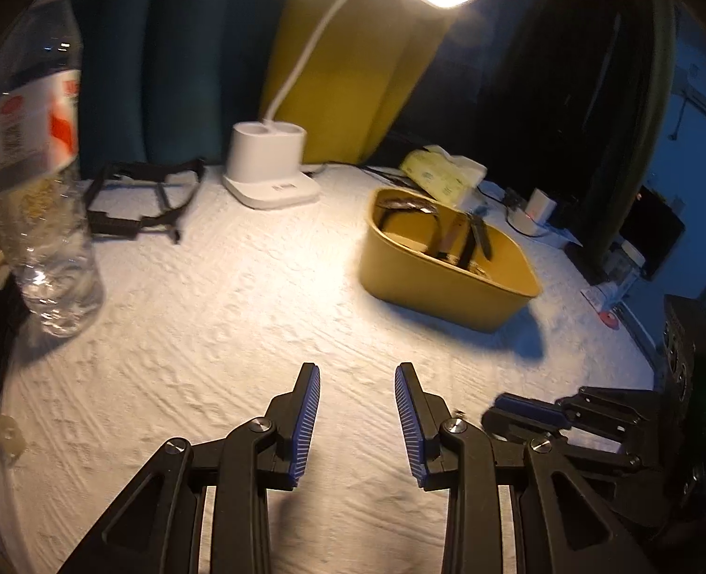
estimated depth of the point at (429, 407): 3.4 inches
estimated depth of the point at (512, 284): 10.3 inches
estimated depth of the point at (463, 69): 29.0 inches
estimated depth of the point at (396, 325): 8.5 inches
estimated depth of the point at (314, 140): 15.1 inches
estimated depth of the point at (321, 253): 10.0 inches
